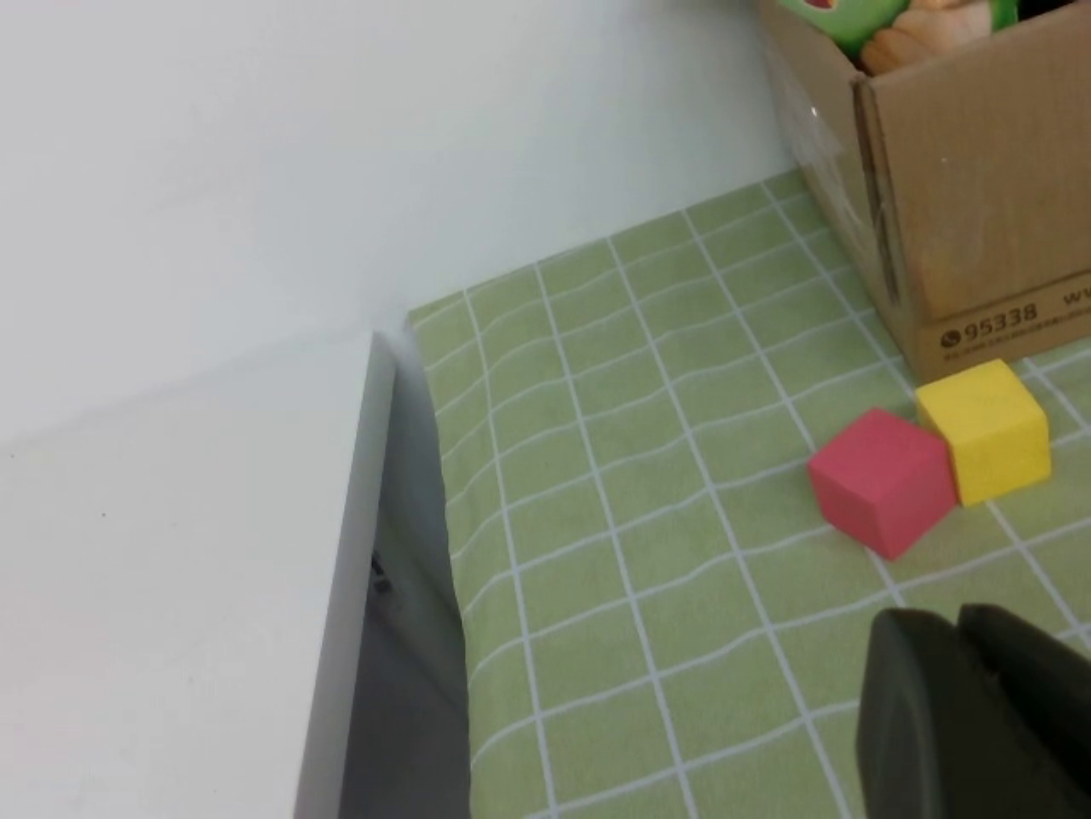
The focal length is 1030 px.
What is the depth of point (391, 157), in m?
0.671
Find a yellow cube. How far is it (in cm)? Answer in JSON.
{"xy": [987, 432], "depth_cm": 41.2}
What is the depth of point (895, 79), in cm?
38.6
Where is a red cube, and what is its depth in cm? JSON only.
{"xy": [878, 483], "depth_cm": 41.2}
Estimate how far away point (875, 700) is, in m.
0.110
